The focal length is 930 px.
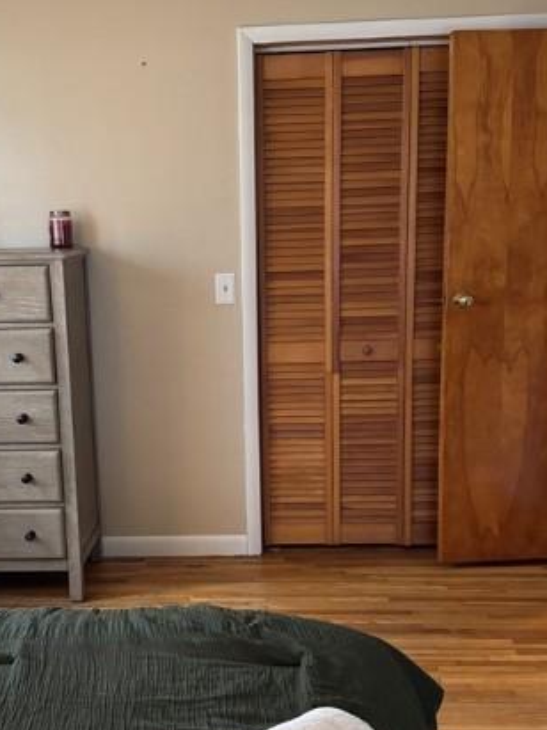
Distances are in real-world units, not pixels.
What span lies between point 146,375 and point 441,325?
116cm

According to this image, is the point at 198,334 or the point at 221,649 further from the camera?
the point at 198,334

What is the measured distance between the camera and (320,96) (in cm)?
355

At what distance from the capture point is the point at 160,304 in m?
3.60

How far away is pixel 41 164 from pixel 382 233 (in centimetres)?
132

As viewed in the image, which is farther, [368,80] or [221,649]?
[368,80]

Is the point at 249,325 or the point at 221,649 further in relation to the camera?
the point at 249,325

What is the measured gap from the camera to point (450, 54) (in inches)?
135

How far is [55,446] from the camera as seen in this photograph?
322 cm

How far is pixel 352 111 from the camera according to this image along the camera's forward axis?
3.55m

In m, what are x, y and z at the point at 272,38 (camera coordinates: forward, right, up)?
(3.46, -0.01, 1.19)

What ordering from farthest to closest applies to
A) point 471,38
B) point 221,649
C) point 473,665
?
point 471,38 → point 473,665 → point 221,649

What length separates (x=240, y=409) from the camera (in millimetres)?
3680

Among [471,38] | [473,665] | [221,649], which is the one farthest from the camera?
[471,38]

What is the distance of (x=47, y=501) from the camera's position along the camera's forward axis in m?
3.24

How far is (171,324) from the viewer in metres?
3.62

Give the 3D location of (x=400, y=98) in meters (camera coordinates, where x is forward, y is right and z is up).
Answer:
(3.56, 0.47, 0.99)

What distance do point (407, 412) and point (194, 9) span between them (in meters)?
1.72

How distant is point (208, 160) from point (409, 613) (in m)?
1.80

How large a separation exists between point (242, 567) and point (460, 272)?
1.40 metres

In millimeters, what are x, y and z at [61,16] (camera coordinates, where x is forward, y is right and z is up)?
(3448, -783, 1278)

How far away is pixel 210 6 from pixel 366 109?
684 millimetres

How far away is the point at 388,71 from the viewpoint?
355 centimetres
